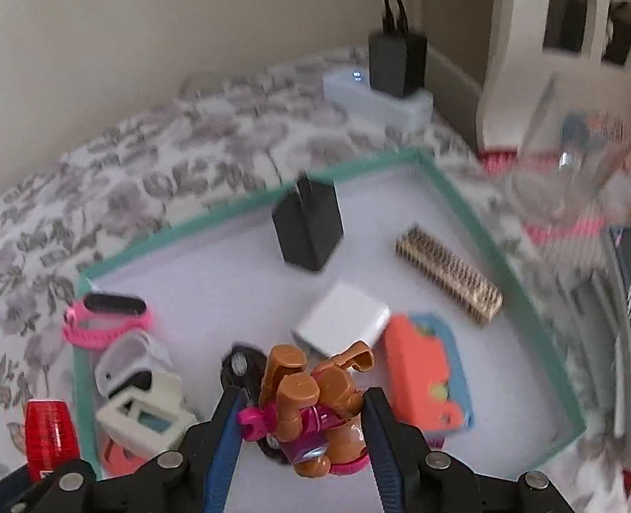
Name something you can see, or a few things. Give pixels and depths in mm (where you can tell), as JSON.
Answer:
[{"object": "comb", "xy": [447, 267], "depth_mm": 204}, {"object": "orange case", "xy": [425, 375], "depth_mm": 157}, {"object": "mat", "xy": [238, 220], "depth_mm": 250}, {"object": "black adapter", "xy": [397, 61], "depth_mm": 261}, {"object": "white basket", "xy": [589, 25]}]

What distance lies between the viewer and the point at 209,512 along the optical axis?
0.196 ft

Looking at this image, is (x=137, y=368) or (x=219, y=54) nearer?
(x=137, y=368)

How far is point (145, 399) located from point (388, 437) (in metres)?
0.142

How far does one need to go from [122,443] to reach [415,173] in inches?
10.89

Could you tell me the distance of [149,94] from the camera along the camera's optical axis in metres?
0.433

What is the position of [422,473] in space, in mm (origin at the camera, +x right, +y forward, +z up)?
(27, 68, -51)

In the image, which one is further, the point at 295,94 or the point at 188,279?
the point at 295,94

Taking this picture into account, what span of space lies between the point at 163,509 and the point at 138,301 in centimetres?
17.6

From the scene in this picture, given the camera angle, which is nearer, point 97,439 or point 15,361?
point 97,439

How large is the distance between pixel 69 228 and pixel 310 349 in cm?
30.7

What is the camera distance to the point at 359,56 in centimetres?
41.7

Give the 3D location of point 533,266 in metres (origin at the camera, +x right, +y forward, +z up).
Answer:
(0.161, 0.216, -0.002)

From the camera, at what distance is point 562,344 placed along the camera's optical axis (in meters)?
0.181

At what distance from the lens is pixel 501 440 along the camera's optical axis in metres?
0.154

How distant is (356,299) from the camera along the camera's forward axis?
0.613ft

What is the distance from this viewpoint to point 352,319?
0.181 meters

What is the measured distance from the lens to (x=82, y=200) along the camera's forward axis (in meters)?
0.330
